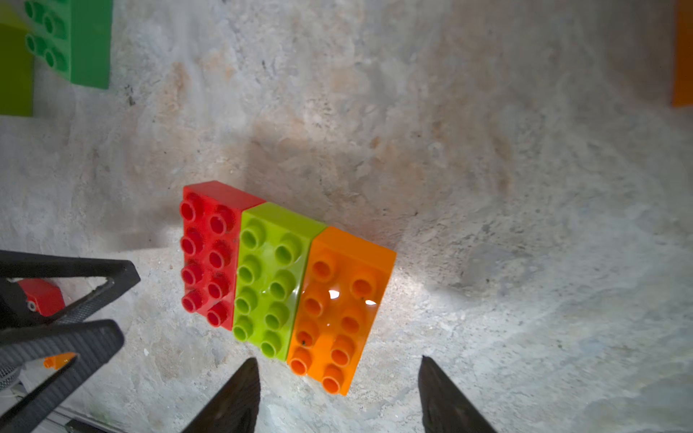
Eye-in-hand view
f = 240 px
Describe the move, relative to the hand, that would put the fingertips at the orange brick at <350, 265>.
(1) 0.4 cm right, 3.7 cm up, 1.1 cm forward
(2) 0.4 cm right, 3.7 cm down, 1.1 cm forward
1

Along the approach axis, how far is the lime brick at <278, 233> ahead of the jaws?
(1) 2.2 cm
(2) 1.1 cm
1

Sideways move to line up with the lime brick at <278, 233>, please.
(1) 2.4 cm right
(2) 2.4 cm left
2

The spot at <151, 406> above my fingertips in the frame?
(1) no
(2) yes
1

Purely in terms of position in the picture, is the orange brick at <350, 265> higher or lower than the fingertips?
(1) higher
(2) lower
1

